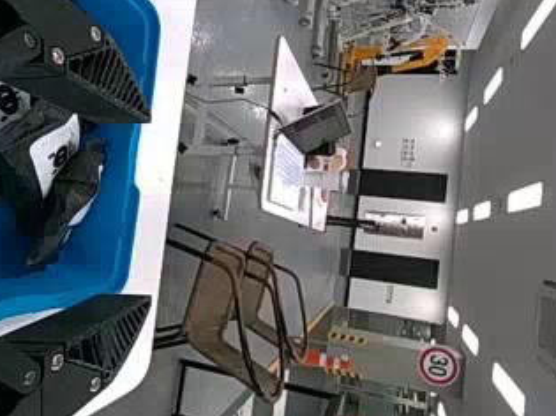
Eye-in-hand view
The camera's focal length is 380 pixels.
| the surface at <357, 261> camera range (metres) | 9.42 |
| nearest to cam (the surface at <187, 235>|the surface at <431, 226>) | surface at <187, 235> |
| lens-to-surface at <262, 323> distance (metres) | 2.04 |
| camera-to-surface at <413, 307> distance (metres) | 9.10 |
| the surface at <262, 323> / the surface at <413, 307> distance (metres) | 8.01 |
| depth of the surface at <507, 297> (metres) | 5.16 |
| depth of the surface at <302, 29> (metres) | 4.04 |
